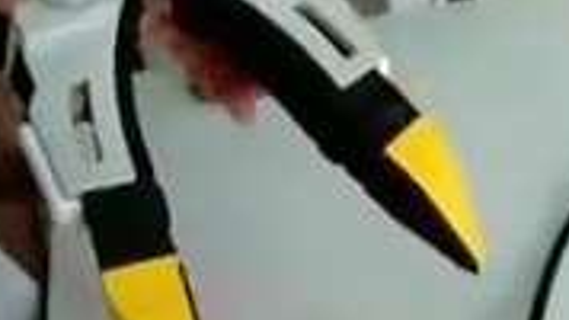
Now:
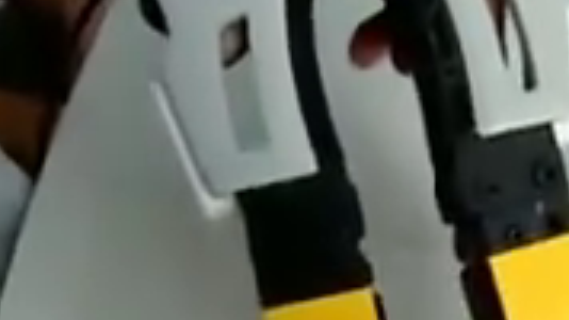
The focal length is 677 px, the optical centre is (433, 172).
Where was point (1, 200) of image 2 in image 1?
[20, 302]
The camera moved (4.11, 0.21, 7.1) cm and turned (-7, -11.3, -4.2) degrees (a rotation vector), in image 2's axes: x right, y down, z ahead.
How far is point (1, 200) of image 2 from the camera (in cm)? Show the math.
Match in image 1: (20, 302)
Lens distortion: too large to triangulate
Depth ≈ 25.4 cm
